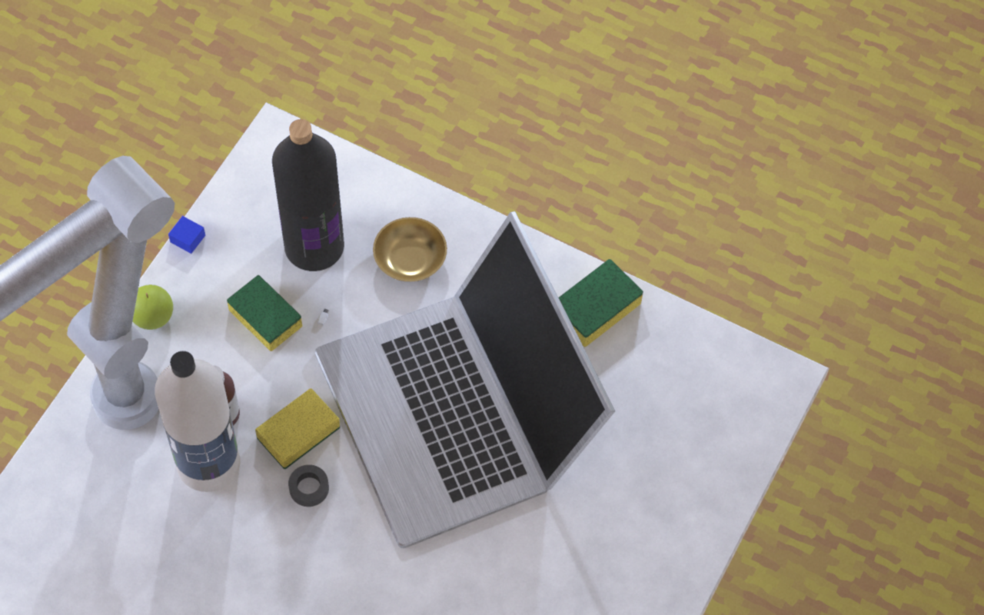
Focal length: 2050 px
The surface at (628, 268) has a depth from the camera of 3.83 meters.
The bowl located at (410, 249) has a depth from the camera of 2.99 meters.
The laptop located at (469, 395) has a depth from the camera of 2.87 meters.
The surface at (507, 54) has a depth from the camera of 4.06 meters.
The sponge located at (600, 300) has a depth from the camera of 2.92 meters.
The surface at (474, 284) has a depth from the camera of 2.89 meters.
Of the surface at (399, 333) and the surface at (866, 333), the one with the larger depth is the surface at (866, 333).
